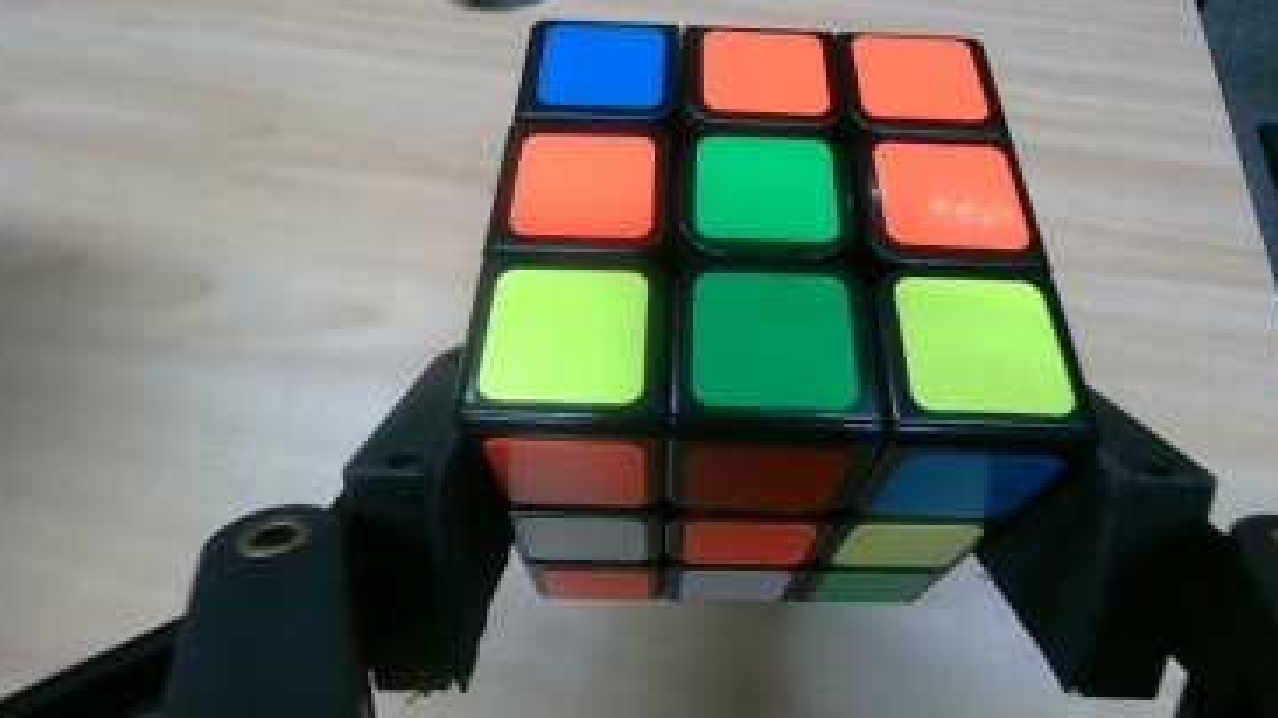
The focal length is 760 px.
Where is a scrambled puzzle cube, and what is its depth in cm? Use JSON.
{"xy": [772, 387], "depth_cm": 6.5}
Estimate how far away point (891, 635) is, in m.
0.147
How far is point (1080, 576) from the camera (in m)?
0.069
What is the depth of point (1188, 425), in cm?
17.1
